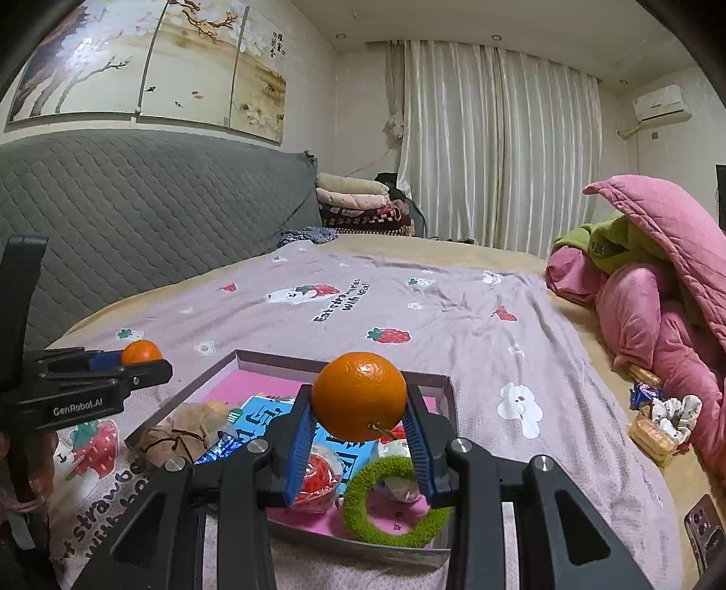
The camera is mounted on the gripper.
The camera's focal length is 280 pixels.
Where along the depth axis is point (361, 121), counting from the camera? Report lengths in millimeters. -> 2551 millimeters or so.
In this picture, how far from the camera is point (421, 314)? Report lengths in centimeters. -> Roughly 58.6 centimeters from the viewpoint.
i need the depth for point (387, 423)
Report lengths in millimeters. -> The camera is 97 millimeters from point (387, 423).
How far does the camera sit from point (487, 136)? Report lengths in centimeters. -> Estimated at 222.1 centimeters.
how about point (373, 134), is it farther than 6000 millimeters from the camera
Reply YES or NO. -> NO
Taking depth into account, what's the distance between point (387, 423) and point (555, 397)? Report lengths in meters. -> It's about 0.343 meters.
